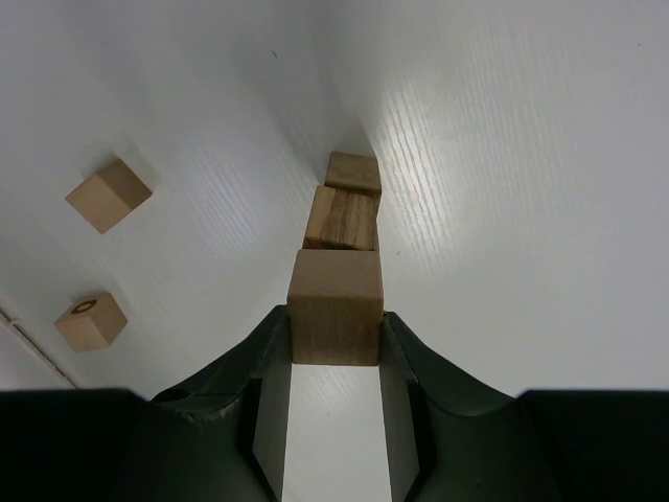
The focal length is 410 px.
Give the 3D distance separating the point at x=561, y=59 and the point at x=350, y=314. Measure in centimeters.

About 20.3 centimeters, straight-line.

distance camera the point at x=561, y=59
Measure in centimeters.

22.9 centimeters from the camera.

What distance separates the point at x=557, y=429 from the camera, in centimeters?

3.2 centimeters, roughly.

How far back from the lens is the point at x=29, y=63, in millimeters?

235 millimeters, roughly.

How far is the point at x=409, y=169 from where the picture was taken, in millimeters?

Approximately 262 millimeters.

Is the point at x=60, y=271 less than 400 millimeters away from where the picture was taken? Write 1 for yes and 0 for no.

1

